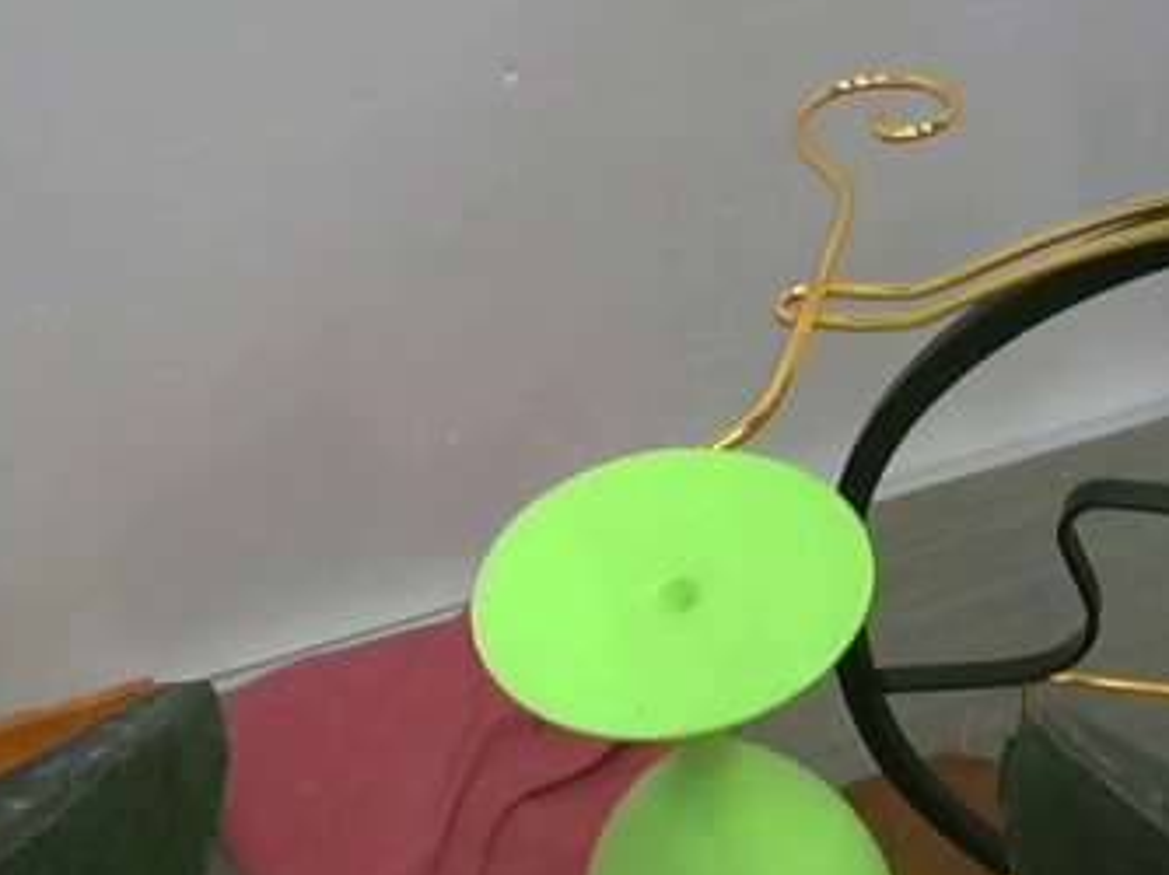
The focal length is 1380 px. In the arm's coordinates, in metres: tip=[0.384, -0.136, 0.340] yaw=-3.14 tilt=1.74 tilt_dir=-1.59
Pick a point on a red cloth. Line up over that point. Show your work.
Red cloth: pixel (386, 838)
Spot straight below the gripper: below the picture
Gap right in the picture ≈ -0.123 m
Gap up in the picture ≈ 0.218 m
Picture right, in the arm's axes = (cos(yaw), sin(yaw)) = (cos(-3.14), sin(-3.14)) = (-1.000, -0.002)
Picture up, in the arm's axes = (-sin(yaw), cos(yaw)) = (0.002, -1.000)
Move = gap right × picture right + gap up × picture up = -0.123 × (-1.000, -0.002) + 0.218 × (0.002, -1.000) = (0.123, -0.218) m
Target = tip + move = (0.384, -0.136) + (0.123, -0.218) = (0.507, -0.354) m
Distance to move = √(0.123² + (-0.218)²) = 0.250 m
Lined up before the move (within 0.02 m)? 0.250 ≥ 0.02, so no
